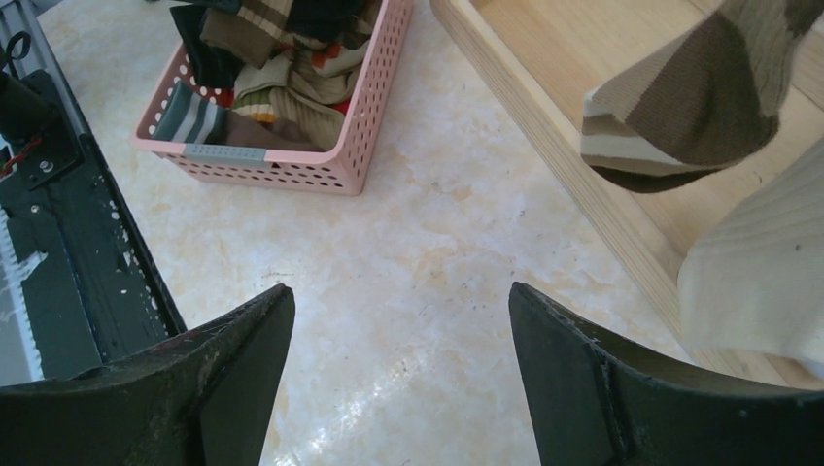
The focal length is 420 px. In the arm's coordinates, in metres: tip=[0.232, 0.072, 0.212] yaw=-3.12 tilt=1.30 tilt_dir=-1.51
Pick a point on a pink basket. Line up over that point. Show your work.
Pink basket: at (322, 172)
Going straight down, the gripper lands at: (443, 368)
Gap right in the image ≈ -0.097 m
Gap up in the image ≈ 0.161 m
Image right, in the arm's axes = (cos(yaw), sin(yaw)) = (cos(-3.12), sin(-3.12)) = (-1.000, -0.022)
Image up, in the arm's axes = (-sin(yaw), cos(yaw)) = (0.022, -1.000)
Move = gap right × image right + gap up × image up = -0.097 × (-1.000, -0.022) + 0.161 × (0.022, -1.000) = (0.101, -0.159) m
Goal = tip + move = (0.232, 0.072) + (0.101, -0.159) = (0.333, -0.087) m
Distance to move = √(0.101² + (-0.159)²) = 0.188 m
Already lined up (within 0.02 m)? 0.188 ≥ 0.02, so no
